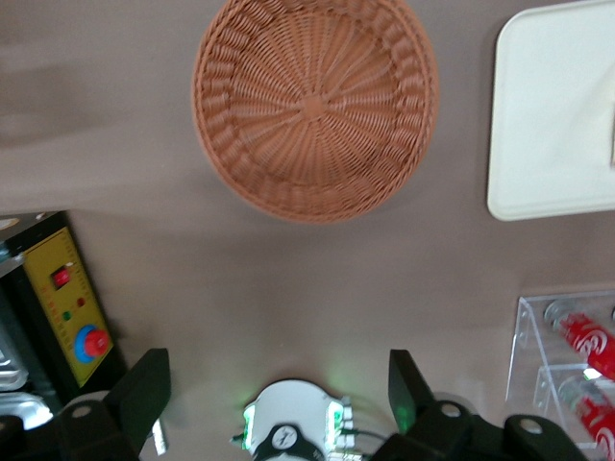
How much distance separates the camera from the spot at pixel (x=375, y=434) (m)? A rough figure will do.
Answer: 0.73
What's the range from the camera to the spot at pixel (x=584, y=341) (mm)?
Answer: 516
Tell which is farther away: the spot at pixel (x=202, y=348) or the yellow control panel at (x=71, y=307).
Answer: spot at pixel (x=202, y=348)
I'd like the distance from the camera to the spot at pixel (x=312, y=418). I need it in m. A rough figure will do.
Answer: 0.63
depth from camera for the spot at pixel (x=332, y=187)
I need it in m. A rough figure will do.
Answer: 0.52
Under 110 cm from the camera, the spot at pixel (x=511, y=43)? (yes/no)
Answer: yes
